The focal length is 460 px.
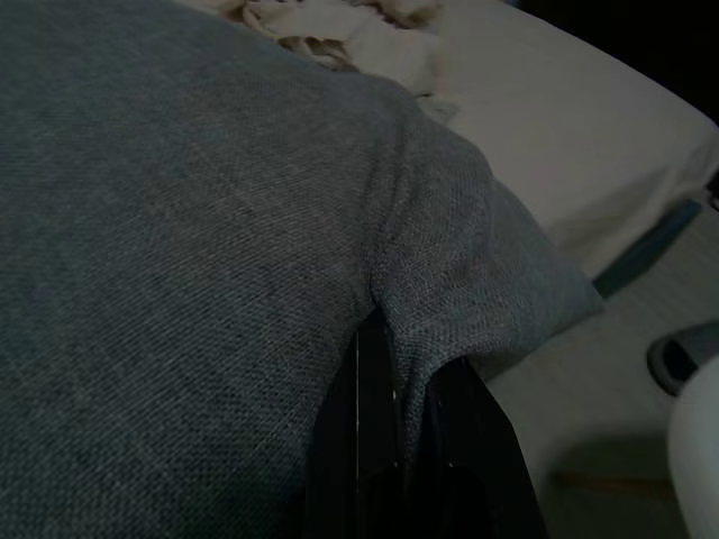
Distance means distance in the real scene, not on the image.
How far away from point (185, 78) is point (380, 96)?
6.3 centimetres

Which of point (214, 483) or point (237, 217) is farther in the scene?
point (237, 217)

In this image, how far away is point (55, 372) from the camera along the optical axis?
0.233 ft

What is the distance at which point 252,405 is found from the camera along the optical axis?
7.5 cm

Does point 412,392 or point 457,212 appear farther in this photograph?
point 457,212

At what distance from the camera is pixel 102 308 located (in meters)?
0.077

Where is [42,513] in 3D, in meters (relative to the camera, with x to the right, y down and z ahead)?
(-0.045, 0.036, 0.064)

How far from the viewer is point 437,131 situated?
154mm

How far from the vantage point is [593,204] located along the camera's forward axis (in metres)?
0.589

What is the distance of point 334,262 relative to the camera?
99mm

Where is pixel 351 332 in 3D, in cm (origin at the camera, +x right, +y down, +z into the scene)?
(-0.2, 1.4, 9.2)

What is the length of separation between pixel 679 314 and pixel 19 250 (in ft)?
3.820

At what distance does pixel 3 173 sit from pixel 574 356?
99.2 centimetres

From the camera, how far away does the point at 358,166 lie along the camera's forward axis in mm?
122

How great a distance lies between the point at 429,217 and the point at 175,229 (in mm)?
60

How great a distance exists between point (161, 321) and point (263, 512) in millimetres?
35

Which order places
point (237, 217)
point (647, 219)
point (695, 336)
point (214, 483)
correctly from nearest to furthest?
1. point (214, 483)
2. point (237, 217)
3. point (647, 219)
4. point (695, 336)

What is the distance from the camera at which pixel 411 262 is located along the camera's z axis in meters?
0.102

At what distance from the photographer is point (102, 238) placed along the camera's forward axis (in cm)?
8.6

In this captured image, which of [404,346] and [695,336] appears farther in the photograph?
[695,336]

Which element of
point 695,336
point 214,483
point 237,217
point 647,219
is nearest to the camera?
point 214,483

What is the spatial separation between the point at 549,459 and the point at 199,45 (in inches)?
35.02

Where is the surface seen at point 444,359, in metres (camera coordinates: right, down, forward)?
(0.015, 0.017, 0.080)
